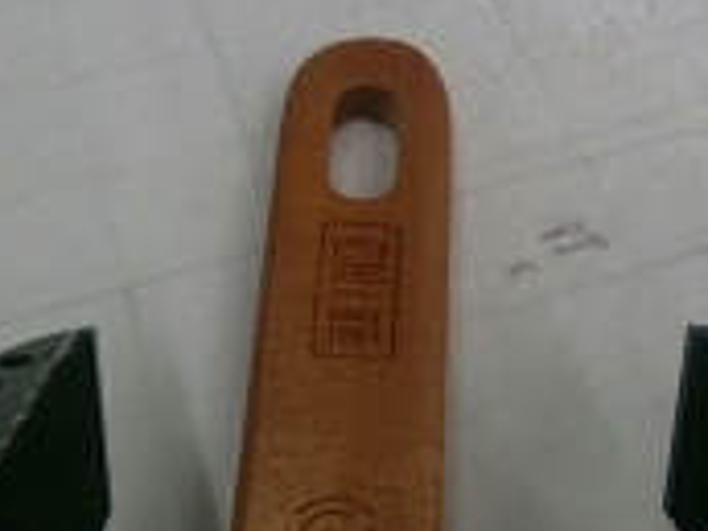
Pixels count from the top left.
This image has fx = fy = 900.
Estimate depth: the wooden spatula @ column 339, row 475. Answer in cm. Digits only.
10.3
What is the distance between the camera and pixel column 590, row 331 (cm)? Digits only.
12.5
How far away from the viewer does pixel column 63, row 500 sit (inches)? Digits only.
2.9
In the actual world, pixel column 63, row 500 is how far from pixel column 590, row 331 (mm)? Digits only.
77
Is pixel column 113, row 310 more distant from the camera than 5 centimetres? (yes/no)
Yes.
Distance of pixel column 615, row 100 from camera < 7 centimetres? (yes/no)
No.
